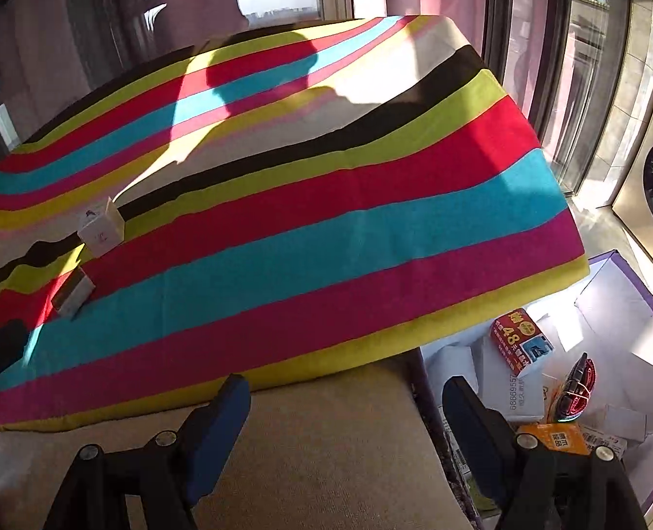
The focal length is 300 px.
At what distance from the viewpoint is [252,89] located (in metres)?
0.412

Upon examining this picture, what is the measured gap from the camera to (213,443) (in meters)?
0.073

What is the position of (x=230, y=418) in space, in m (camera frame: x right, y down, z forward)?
(-0.033, 0.050, 0.087)

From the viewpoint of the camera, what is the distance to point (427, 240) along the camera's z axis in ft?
0.691

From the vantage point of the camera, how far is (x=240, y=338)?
17.4cm

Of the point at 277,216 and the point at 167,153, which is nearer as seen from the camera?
the point at 277,216

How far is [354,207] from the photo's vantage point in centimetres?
24.1

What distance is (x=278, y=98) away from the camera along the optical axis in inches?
15.51

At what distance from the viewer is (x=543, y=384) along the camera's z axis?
240mm

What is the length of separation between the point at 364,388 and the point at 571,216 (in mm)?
232

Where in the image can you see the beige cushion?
[331,486]

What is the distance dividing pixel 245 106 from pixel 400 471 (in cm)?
46.7

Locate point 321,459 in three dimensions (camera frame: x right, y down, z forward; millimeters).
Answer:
(-3, 88, 117)

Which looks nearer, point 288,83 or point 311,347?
point 311,347

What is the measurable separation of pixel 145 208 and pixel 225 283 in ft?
0.588

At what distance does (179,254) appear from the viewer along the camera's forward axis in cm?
23.0

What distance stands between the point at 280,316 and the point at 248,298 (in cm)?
2.8

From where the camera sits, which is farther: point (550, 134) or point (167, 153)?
point (550, 134)
